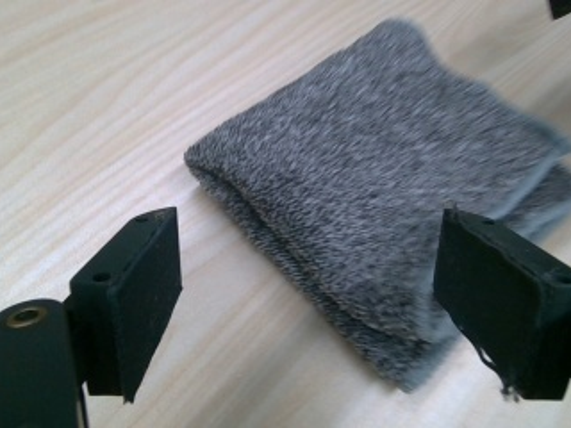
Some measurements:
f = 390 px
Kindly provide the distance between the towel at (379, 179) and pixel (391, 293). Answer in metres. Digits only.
0.051

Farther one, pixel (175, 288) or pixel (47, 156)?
pixel (47, 156)

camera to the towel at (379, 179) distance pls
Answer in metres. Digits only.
0.172

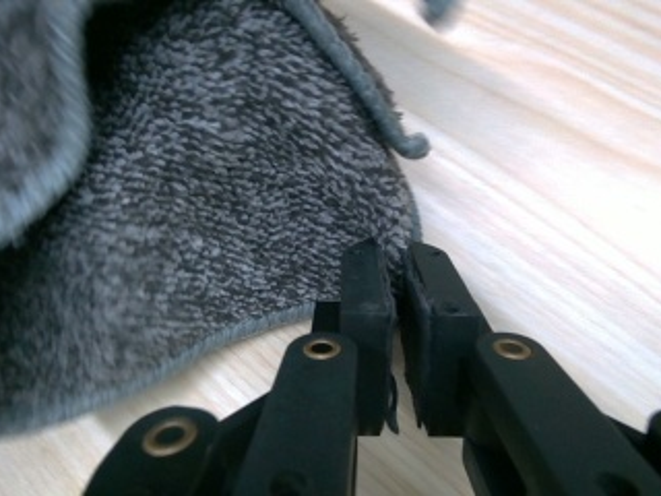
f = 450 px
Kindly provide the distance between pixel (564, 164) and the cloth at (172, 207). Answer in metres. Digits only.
0.104

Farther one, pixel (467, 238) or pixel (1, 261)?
pixel (467, 238)

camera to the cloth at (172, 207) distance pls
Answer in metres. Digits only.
0.096

